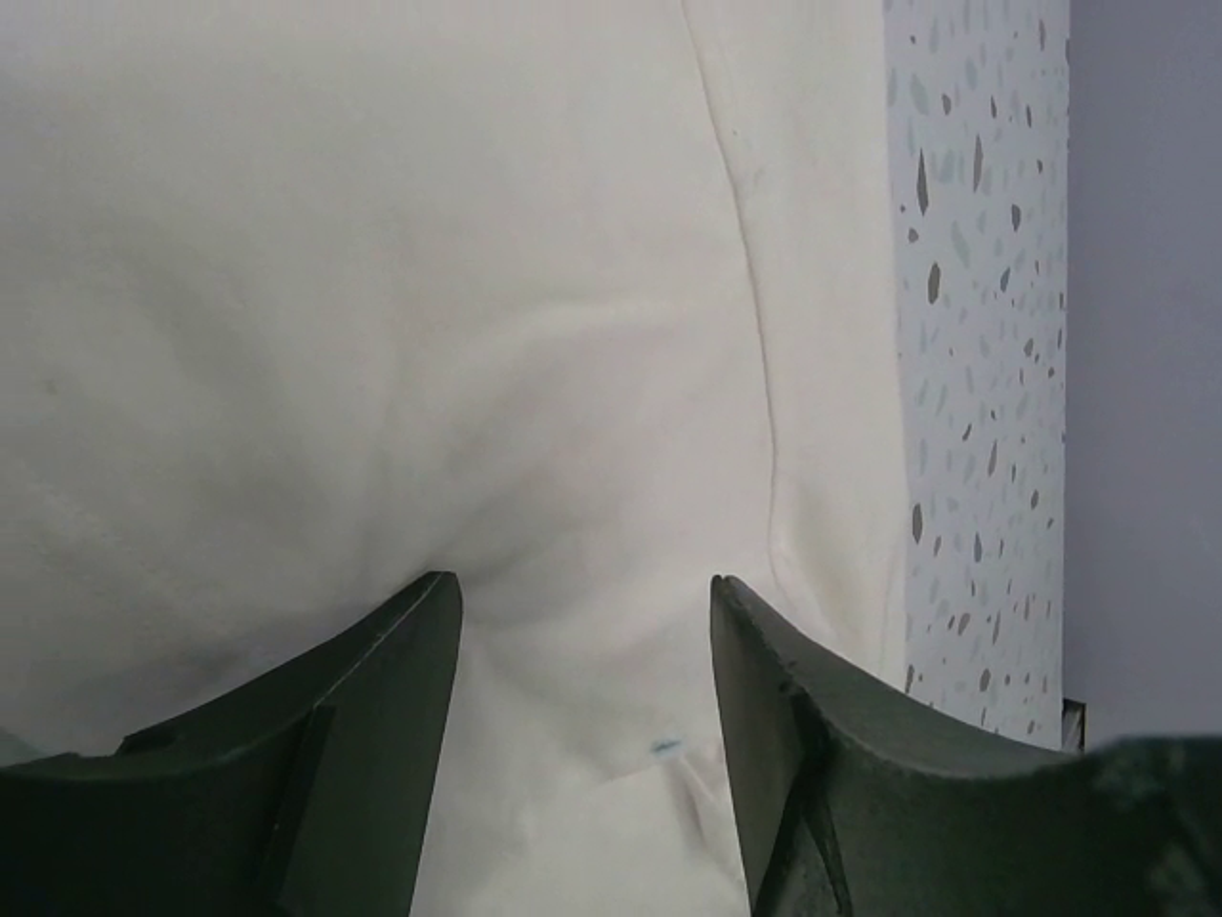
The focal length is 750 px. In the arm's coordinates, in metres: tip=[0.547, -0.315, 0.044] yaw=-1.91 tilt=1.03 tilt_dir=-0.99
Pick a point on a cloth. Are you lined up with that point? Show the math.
Cloth: pixel (503, 295)
Where the gripper would land if it went straight down: (502, 566)
Error right in the image ≈ -0.001 m
Error up in the image ≈ 0.059 m
Image right, in the arm's axes = (cos(yaw), sin(yaw)) = (cos(-1.91), sin(-1.91)) = (-0.333, -0.943)
Image up, in the arm's axes = (-sin(yaw), cos(yaw)) = (0.943, -0.333)
Move = error right × image right + error up × image up = -0.001 × (-0.333, -0.943) + 0.059 × (0.943, -0.333) = (0.056, -0.019) m
Target = tip + move = (0.547, -0.315) + (0.056, -0.019) = (0.603, -0.334) m
Distance to move = √(0.056² + (-0.019)²) = 0.059 m
Lined up (within 0.02 m)? 0.059 ≥ 0.02, so no
